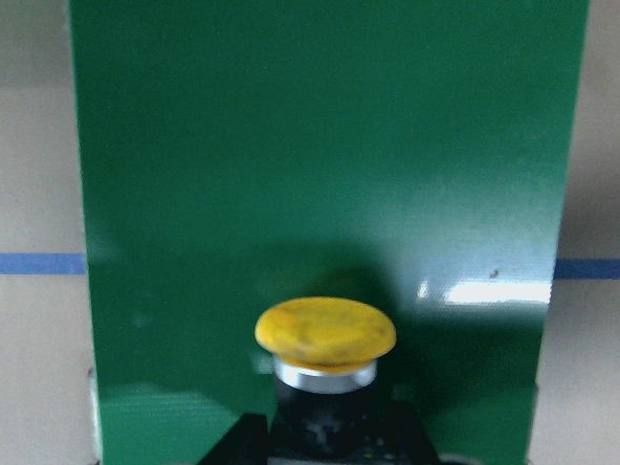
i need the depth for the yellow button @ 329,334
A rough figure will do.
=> The estimated depth of the yellow button @ 329,334 from the camera is 5 inches.
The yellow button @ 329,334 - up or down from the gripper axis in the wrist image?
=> In this camera frame, the fingers aim at the yellow button @ 329,334 once they move up.
